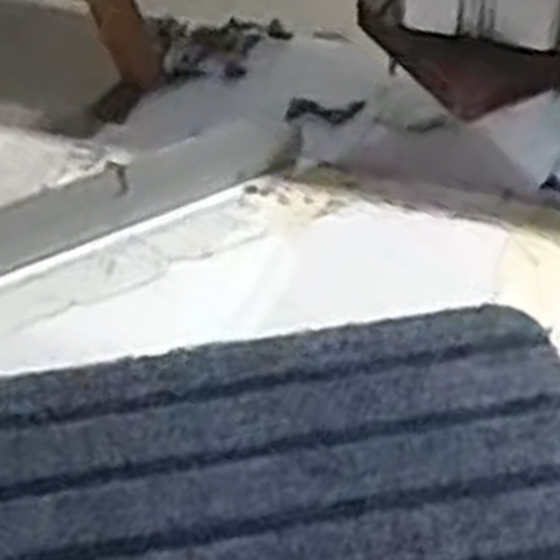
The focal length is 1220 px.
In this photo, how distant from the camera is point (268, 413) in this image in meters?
0.523

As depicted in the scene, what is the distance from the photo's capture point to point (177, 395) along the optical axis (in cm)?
53.6

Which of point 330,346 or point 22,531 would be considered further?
point 330,346

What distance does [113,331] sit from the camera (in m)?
0.574

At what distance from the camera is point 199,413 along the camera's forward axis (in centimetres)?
52.7

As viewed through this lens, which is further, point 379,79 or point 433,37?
point 379,79

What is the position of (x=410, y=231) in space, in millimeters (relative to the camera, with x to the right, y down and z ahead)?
(64, -23, 602)

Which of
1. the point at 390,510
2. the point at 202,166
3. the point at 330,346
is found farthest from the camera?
the point at 202,166

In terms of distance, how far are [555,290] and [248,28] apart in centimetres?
26.4

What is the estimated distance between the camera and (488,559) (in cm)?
46.8

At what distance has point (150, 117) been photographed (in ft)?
2.243

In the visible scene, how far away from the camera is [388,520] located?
48.0cm

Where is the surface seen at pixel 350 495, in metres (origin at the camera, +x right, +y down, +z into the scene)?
(0.028, 0.087, 0.490)

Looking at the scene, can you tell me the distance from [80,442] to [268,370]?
88 mm

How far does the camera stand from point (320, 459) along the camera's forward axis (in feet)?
1.649

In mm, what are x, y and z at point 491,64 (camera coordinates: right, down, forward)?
(101, -102, 588)

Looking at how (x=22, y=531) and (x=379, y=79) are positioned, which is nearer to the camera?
(x=22, y=531)

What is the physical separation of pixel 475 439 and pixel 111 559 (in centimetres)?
15.6

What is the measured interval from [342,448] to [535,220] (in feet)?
0.578

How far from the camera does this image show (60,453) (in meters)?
0.516

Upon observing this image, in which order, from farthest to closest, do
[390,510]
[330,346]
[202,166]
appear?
1. [202,166]
2. [330,346]
3. [390,510]

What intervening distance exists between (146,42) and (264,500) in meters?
0.325

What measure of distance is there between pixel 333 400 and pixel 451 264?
101 millimetres
